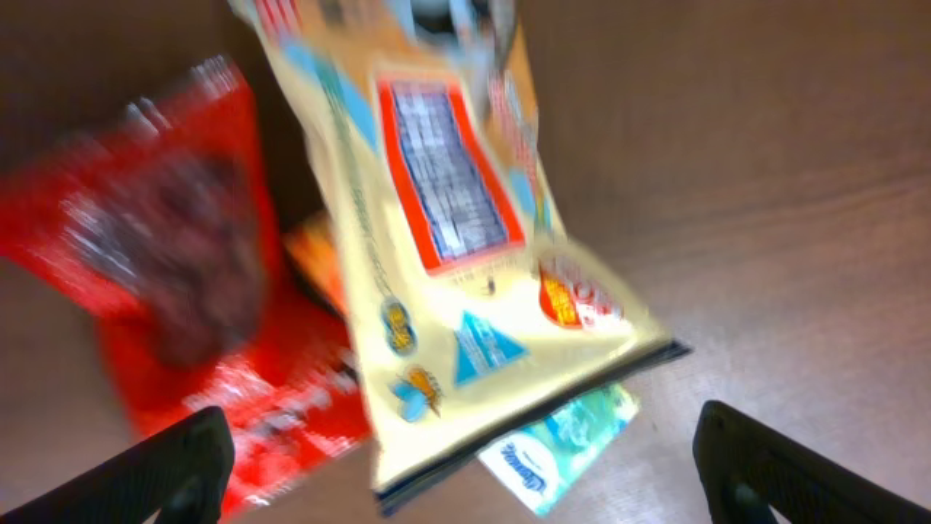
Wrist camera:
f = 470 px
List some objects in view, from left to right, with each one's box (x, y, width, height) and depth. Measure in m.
red snack bag: [0, 58, 369, 456]; 0.173 m
beige snack bag: [234, 0, 453, 512]; 0.188 m
orange packet: [285, 213, 61, 101]; 0.200 m
teal and white packet: [479, 384, 160, 133]; 0.228 m

